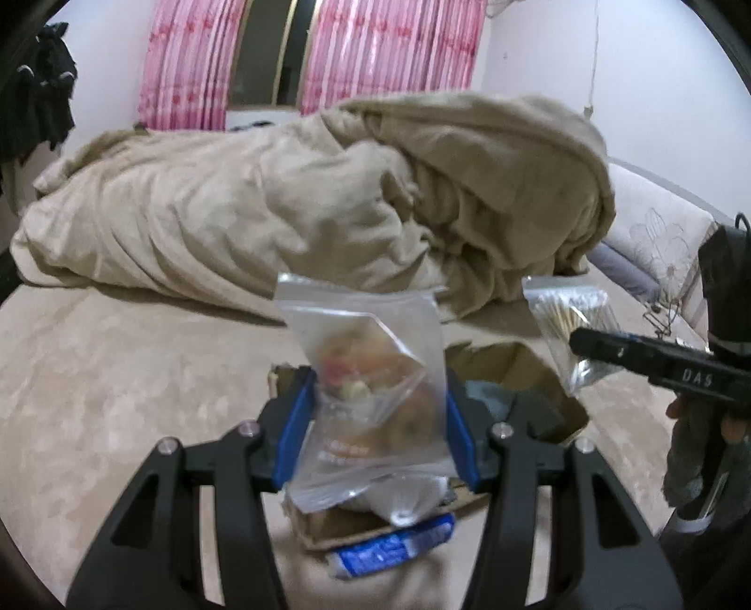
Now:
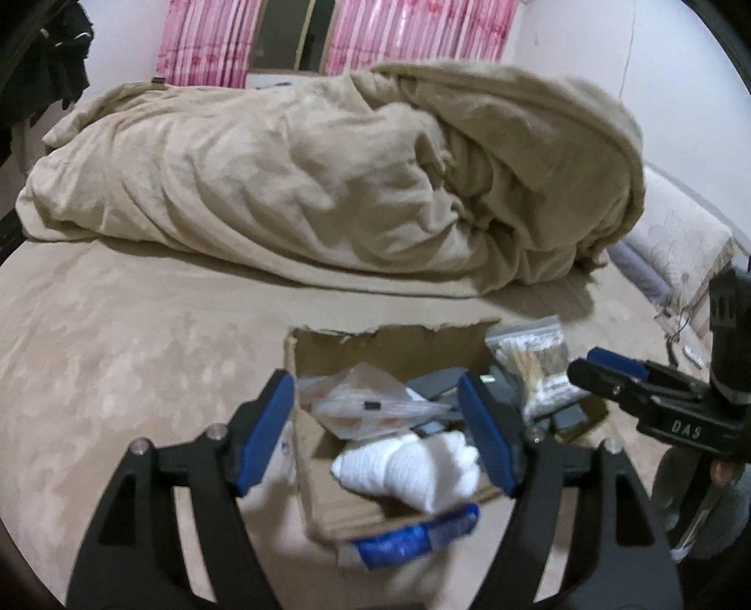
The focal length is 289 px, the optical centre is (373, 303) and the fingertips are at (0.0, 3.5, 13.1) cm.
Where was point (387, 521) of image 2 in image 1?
[365, 531]
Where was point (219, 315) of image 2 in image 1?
[210, 356]
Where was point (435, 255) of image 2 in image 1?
[409, 286]
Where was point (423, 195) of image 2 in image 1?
[391, 230]
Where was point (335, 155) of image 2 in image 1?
[306, 200]
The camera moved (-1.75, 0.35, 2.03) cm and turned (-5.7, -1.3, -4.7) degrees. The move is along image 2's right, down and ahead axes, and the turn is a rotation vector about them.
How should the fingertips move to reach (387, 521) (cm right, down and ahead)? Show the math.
Same point in image 1: (365, 531)
Lens distortion: too large to triangulate
Depth by eye: about 14.8 cm
Right of the camera: about 0.9 cm
Down from the camera: about 14.1 cm
Offset = (right, down, depth) - fingertips = (0.9, 14.1, 14.8) - (0.0, 3.5, 13.1) = (0.9, 10.6, 1.7) cm
If I closed now, would that point be between the fingertips? no
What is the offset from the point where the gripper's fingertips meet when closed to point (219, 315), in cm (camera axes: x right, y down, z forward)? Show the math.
Same point in image 1: (210, 356)
Lens distortion: too large to triangulate
Depth by eye: about 25.2 cm
Right of the camera: about -14.9 cm
Down from the camera: about 1.1 cm
Offset = (right, down, depth) - fingertips = (-14.9, 1.1, 25.2) - (0.0, 3.5, 13.1) = (-14.9, -2.4, 12.1) cm
If I closed now, would that point be between the fingertips? no
